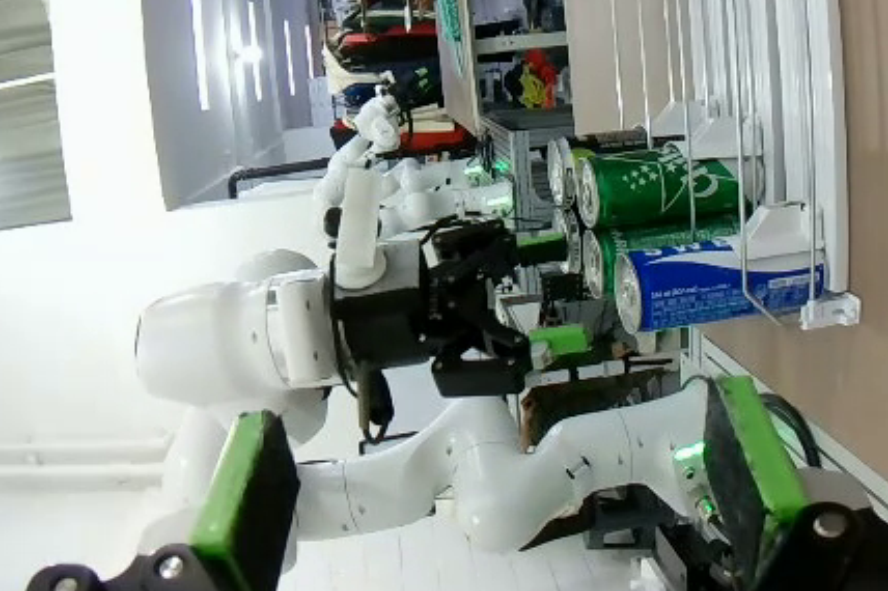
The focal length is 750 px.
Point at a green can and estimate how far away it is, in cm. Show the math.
Pixel: (627, 189)
Edge pixels: (576, 192), (738, 177)
Span in the image = √((738 - 576)² + (192 - 177)²) = 163 px
Physical span ≈ 12.0 cm
Depth = focal length · physical span / span in the image = 750 · 12.0 / 163 = 55.2 cm
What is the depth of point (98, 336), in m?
4.356
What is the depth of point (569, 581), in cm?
357.4
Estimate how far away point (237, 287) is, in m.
0.513
